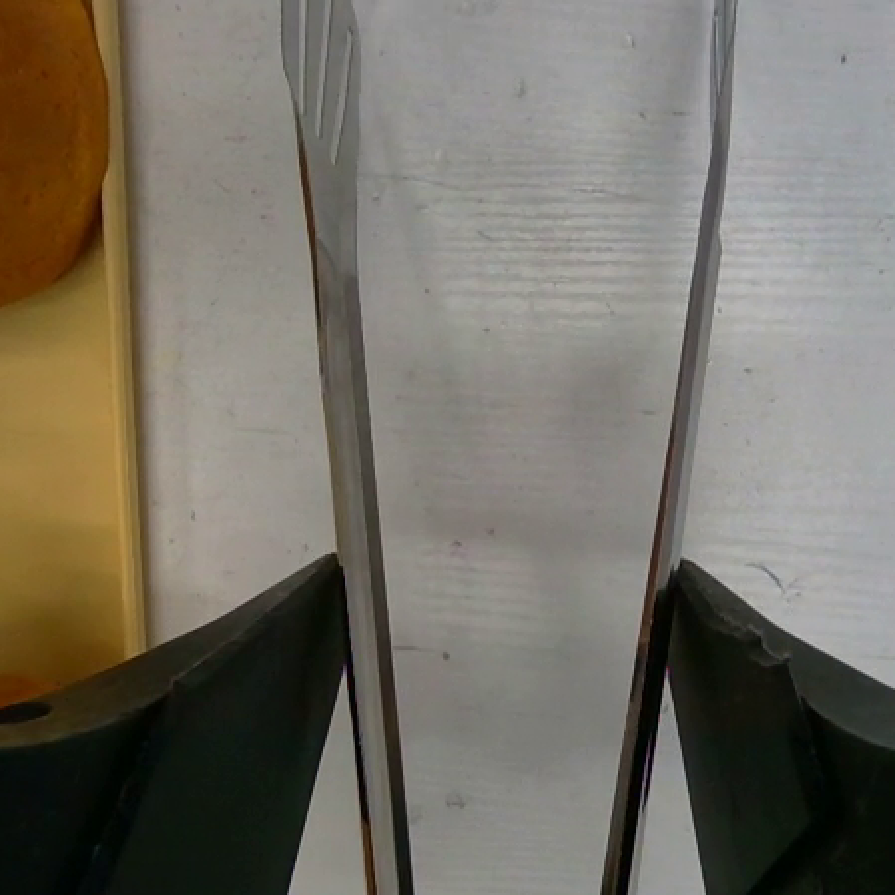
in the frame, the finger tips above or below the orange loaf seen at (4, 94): Below
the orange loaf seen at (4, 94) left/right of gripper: Left
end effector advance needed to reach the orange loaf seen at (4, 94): 8.9 centimeters
